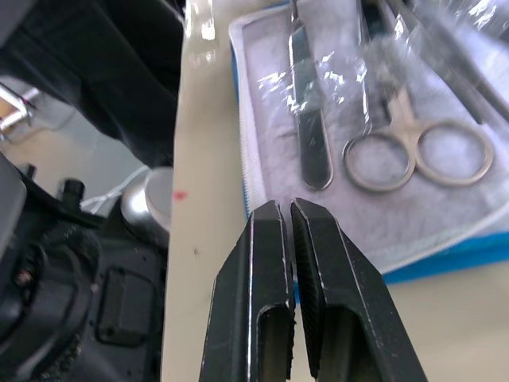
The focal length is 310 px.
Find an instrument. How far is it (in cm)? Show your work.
Location: (406, 130)
Endpoints: (371, 131), (465, 186)
Apparent span = sqrt((465 - 371)**2 + (186 - 131)**2) = 109 px
True span ~ 3.5 cm
Distance = focal length * true span / apparent span = 310 * 3.5 / 109 = 10.0 cm
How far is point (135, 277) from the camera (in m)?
0.264
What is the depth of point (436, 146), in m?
0.104
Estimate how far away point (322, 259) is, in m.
0.065
